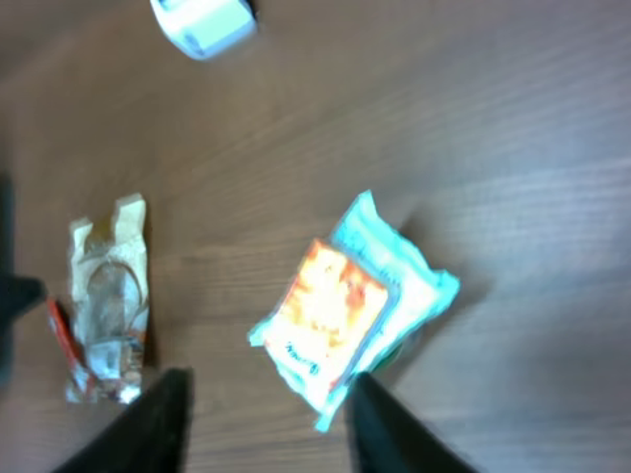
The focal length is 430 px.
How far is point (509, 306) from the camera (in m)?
0.30
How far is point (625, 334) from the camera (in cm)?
26.7
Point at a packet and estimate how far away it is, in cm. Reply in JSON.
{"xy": [368, 291], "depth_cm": 22.2}
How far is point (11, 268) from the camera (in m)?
0.67
